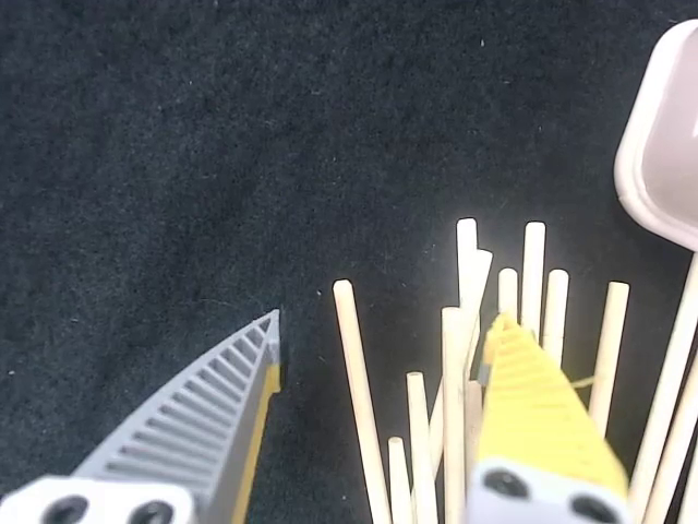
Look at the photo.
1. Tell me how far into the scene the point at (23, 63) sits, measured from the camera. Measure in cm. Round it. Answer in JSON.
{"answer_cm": 15}
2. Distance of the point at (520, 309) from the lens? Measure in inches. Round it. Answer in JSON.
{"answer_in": 6}
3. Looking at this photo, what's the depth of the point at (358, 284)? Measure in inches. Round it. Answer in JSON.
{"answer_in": 6}
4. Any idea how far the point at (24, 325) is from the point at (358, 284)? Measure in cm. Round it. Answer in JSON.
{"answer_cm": 10}
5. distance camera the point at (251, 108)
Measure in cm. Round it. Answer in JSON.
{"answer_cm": 15}
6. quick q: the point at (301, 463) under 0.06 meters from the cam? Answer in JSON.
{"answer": false}
